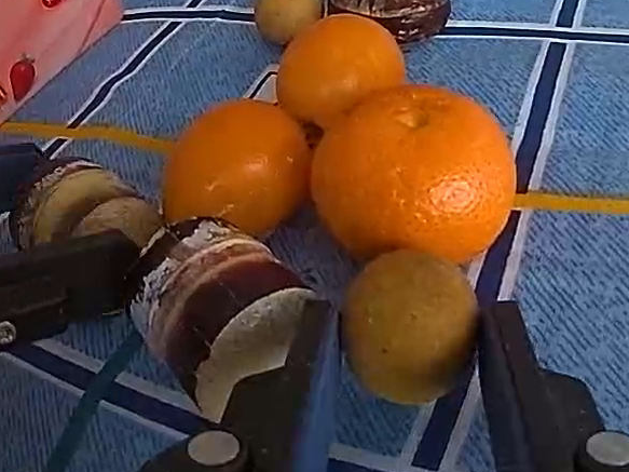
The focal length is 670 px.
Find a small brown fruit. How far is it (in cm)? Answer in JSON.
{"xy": [408, 322], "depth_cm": 11.2}
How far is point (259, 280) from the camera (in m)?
0.122
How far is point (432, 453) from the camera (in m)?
0.121
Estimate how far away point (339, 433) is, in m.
0.126
